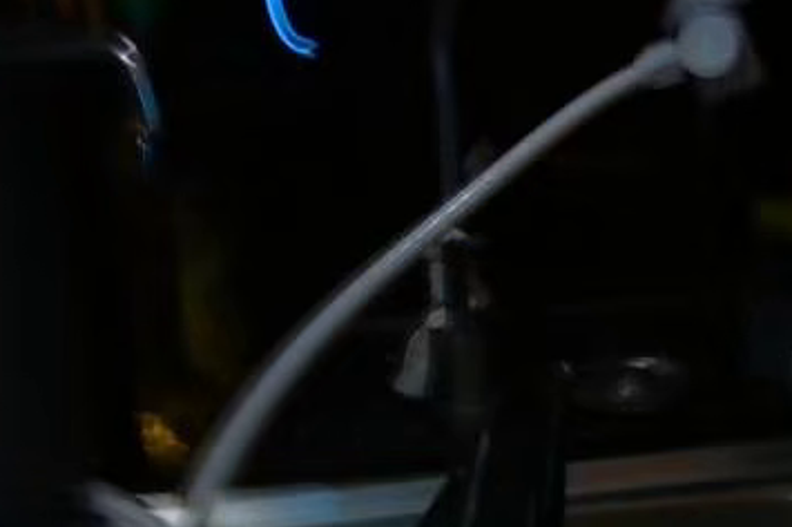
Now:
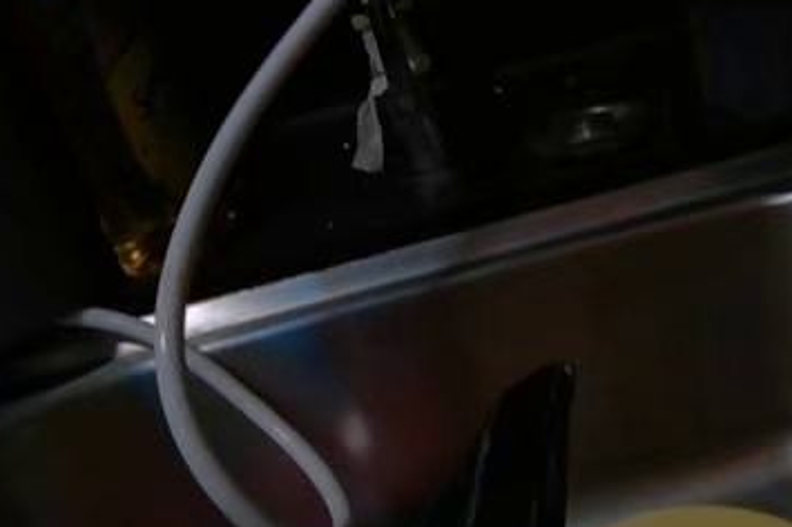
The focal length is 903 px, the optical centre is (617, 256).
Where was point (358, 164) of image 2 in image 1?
[399, 385]
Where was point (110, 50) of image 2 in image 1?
[191, 248]
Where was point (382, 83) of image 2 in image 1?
[440, 315]
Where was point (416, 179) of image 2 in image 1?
[452, 409]
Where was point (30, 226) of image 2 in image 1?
[70, 404]
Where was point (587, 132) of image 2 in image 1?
[629, 388]
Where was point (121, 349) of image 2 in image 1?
out of view
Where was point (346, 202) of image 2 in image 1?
[380, 418]
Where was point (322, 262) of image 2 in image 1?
[343, 481]
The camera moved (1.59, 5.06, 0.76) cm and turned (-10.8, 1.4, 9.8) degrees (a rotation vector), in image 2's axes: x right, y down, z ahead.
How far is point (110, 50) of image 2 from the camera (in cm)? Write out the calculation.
Same point in image 1: (191, 248)
Lens distortion: small
With the camera's turn undone = (191, 248) rotated by (10.8, -1.4, -9.8) degrees = (149, 152)
Disparity in y = 152 - 50 = 102 px
Pixels from centre = 152 - 256 = -104 px
Depth = (focal length * move down - pixels from centre * move ahead) / disparity = (903 * 5.06 - (-104) * 0.76) / 102 = (4569.18 - (-79.04)) / 102 = 4648.22 / 102 = 45.6 cm
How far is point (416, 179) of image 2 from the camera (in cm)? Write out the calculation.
Same point in image 1: (452, 409)
Lens distortion: small
With the camera's turn undone = (452, 409) rotated by (10.8, -1.4, -9.8) degrees = (446, 266)
Disparity in y = 266 - 179 = 87 px
Pixels from centre = 266 - 256 = 10 px
Depth = (focal length * move down - pixels from centre * move ahead) / disparity = (903 * 5.06 - 10 * 0.76) / 87 = (4569.18 - 7.6) / 87 = 4561.58 / 87 = 52.4 cm
